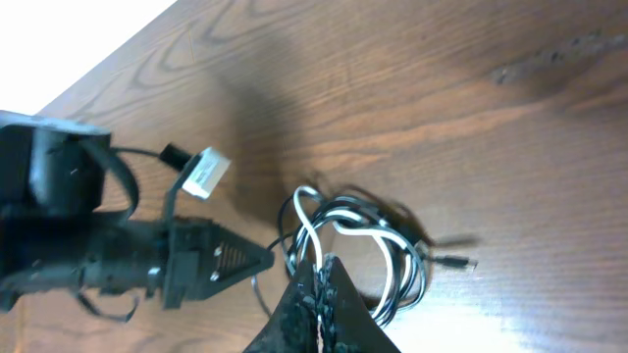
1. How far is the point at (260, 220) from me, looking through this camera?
The point at (260, 220) sits about 15.3 inches away.
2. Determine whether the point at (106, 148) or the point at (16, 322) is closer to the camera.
Pretty sure it's the point at (106, 148).
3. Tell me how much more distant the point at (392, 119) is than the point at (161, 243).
2.3 inches farther.
